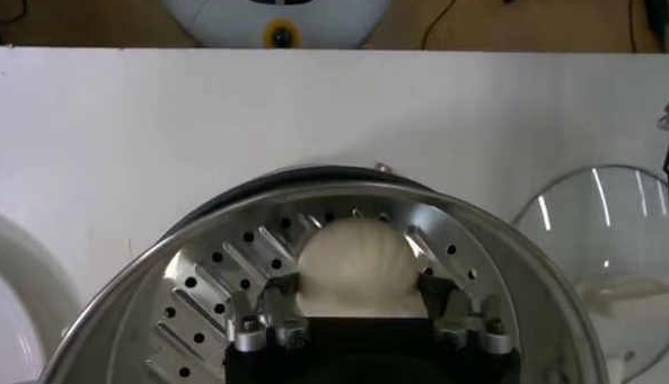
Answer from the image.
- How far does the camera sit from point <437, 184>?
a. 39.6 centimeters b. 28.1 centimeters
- a.
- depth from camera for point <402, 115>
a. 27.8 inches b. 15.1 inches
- b.
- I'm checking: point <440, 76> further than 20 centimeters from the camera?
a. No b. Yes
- b.
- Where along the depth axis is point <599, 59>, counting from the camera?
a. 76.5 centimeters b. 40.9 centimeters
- b.
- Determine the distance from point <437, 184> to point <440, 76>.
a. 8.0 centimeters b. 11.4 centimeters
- b.
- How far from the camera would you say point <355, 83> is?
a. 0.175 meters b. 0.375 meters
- b.
